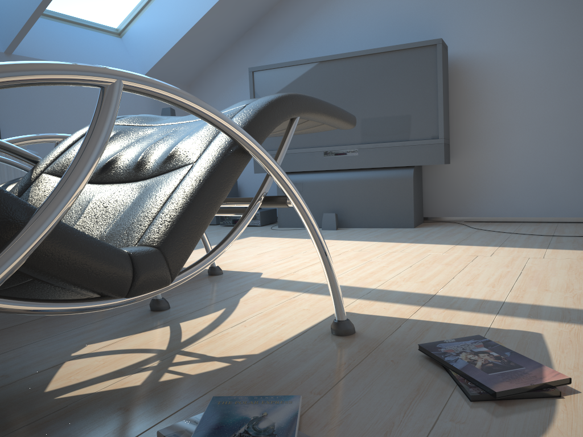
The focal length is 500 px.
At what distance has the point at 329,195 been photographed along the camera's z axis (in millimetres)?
4295

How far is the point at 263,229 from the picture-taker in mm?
4496

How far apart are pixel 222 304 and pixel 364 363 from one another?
0.79m

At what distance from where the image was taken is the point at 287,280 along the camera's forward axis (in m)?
2.31

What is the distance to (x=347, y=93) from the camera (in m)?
4.19

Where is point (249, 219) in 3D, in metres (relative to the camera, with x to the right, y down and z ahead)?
(-0.10, 0.00, 1.20)

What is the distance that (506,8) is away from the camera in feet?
12.9

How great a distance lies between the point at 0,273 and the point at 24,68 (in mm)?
263

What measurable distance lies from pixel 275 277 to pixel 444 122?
87.7 inches

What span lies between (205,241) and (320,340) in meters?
1.13

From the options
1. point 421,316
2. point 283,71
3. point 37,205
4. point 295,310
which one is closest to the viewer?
point 37,205

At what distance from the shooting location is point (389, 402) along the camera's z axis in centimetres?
107

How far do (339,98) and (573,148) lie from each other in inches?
72.2

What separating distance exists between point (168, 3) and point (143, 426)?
455cm

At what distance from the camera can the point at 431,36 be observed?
4244 mm

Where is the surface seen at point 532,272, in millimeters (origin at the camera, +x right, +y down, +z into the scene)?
(1062, 240, 2225)

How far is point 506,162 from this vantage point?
406cm

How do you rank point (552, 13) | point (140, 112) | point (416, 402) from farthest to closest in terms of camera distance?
1. point (140, 112)
2. point (552, 13)
3. point (416, 402)

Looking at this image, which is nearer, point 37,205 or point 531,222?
point 37,205

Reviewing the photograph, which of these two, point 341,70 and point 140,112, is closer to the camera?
point 341,70

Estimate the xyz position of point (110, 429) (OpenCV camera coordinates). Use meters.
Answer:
(-0.36, 0.42, 1.01)

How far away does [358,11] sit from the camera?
4539mm

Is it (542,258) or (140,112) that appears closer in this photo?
(542,258)
